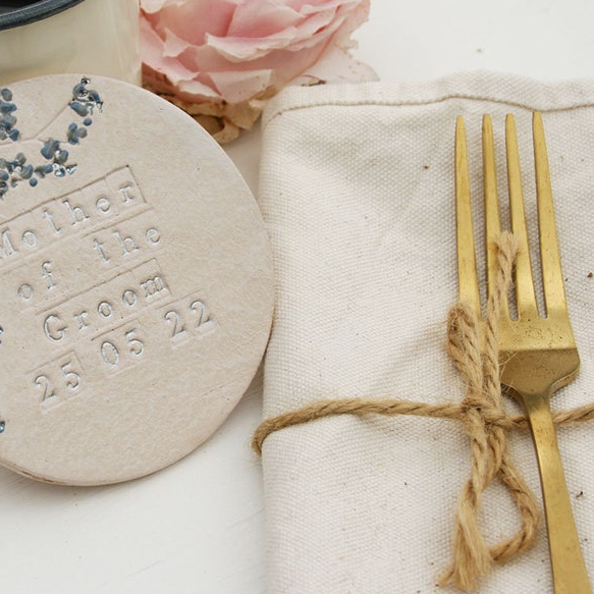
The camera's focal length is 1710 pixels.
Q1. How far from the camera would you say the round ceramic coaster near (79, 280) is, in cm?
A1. 40.0

